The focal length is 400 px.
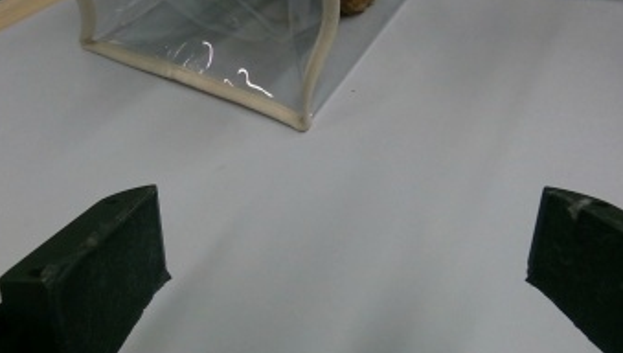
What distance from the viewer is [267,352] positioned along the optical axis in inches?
7.25

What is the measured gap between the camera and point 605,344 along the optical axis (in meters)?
0.07

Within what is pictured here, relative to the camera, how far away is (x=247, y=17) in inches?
13.93

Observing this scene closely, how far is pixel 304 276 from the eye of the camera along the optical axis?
20.8 centimetres

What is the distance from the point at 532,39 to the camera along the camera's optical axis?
1.120 feet

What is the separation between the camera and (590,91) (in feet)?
0.99

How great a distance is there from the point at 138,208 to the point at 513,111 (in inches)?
11.01

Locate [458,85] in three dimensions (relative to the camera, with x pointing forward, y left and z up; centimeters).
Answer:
(30.4, -11.2, 6.9)

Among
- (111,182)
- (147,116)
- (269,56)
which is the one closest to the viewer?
(111,182)

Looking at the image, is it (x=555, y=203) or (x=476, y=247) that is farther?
(x=476, y=247)

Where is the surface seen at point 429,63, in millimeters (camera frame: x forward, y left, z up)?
(319, -94, 91)

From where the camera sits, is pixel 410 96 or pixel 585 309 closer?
pixel 585 309

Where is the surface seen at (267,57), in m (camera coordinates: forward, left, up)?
(0.319, 0.035, 0.095)

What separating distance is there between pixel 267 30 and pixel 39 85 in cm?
18.2

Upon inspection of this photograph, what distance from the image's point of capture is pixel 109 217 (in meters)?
0.07

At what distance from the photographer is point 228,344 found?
0.611ft

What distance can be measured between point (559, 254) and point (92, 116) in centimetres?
28.9

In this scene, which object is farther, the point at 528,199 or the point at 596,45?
the point at 596,45

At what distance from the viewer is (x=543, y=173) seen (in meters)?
0.25

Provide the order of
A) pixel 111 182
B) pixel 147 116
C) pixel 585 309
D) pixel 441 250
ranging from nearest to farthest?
1. pixel 585 309
2. pixel 441 250
3. pixel 111 182
4. pixel 147 116

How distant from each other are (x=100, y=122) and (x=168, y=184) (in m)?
0.08

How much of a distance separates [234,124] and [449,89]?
0.532 feet

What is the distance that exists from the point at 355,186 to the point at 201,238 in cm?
9.5
